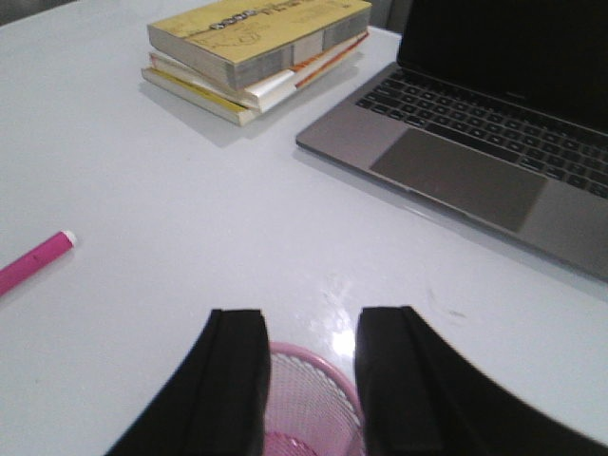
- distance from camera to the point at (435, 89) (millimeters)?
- Depth: 528 millimeters.
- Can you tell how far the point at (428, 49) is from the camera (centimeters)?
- Estimated at 54.5 centimeters.
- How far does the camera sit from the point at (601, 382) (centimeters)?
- Estimated at 29.8 centimeters.
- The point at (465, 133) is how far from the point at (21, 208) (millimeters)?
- roughly 410 millimeters
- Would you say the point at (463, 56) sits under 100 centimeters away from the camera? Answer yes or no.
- yes
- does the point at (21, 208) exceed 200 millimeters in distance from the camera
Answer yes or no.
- yes
